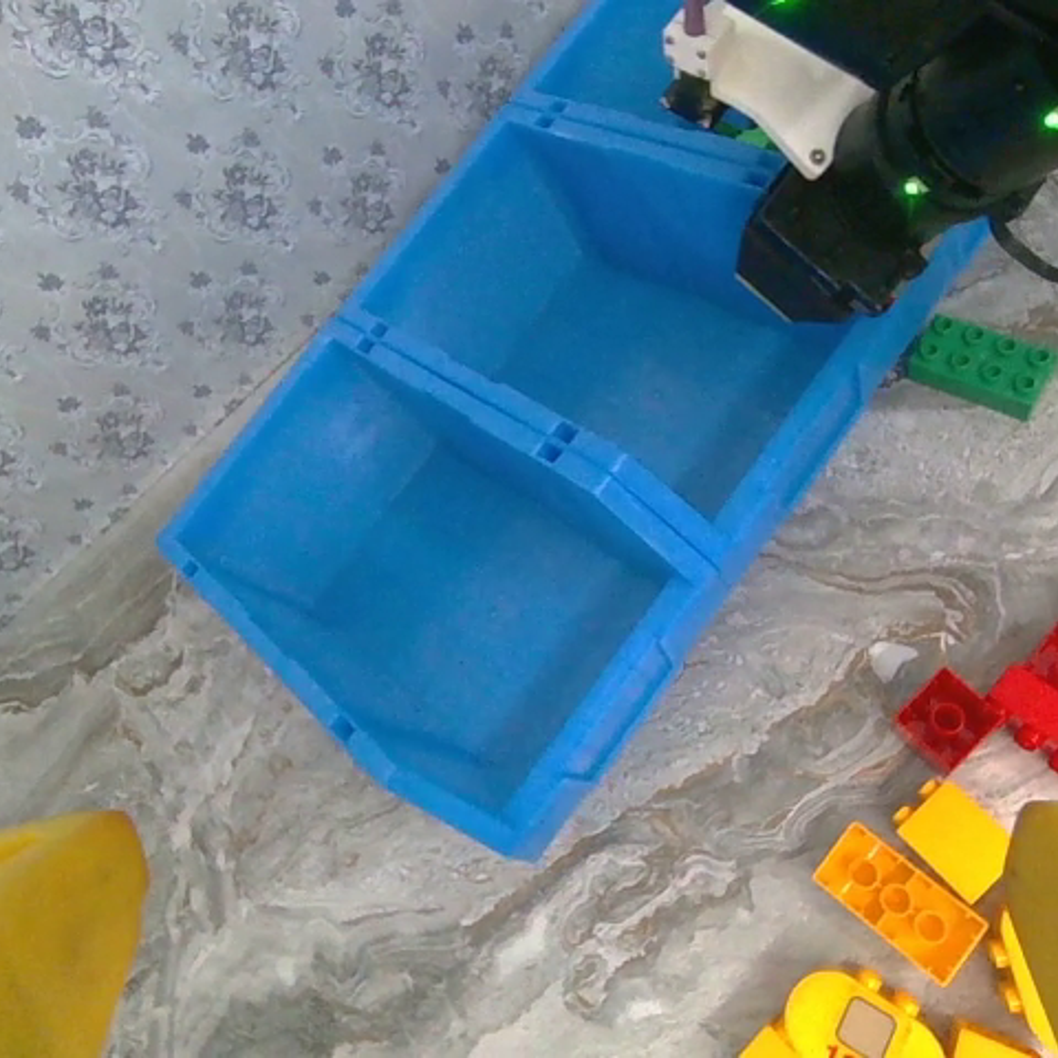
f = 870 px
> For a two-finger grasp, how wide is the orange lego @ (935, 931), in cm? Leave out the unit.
3.2
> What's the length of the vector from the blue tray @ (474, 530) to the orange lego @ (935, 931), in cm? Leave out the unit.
30.3
